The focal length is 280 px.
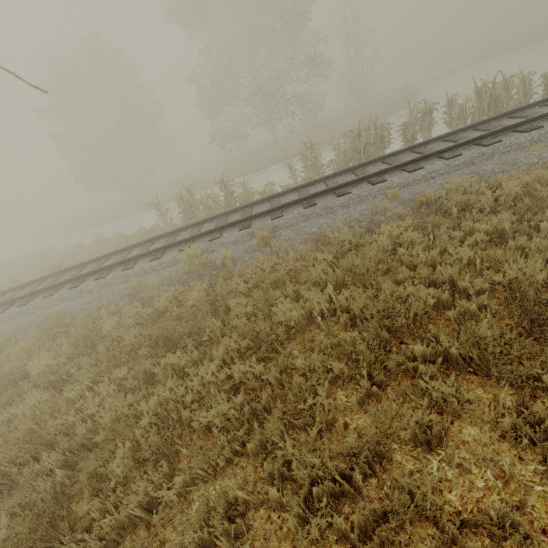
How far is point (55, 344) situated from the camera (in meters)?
6.82

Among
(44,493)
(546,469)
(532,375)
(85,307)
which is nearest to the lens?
(546,469)

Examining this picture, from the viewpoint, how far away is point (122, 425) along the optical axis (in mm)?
3760

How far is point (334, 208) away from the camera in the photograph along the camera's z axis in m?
7.44

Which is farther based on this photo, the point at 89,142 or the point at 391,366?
the point at 89,142

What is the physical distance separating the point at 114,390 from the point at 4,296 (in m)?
10.4

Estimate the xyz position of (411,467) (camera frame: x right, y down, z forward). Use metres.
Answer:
(1.33, 1.86, 2.66)

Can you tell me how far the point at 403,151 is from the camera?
9.11m

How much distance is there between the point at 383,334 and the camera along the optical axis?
367 cm

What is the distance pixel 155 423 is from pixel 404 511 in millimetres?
3068

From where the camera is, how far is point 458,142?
762 cm

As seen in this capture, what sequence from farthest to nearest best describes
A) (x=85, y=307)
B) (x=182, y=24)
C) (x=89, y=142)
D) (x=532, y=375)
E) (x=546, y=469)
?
(x=89, y=142), (x=182, y=24), (x=85, y=307), (x=532, y=375), (x=546, y=469)

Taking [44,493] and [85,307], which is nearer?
[44,493]

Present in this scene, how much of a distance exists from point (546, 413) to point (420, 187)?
5.67 m

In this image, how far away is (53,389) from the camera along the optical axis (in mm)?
5611

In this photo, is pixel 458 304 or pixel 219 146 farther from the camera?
pixel 219 146

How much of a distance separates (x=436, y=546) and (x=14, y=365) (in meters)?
8.17

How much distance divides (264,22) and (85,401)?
1079 inches

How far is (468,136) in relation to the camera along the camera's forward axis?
860 cm

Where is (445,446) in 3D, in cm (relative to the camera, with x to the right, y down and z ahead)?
(166, 167, 268)

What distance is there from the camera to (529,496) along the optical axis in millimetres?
2111

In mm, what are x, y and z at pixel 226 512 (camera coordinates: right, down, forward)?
(-462, 2303, 2655)
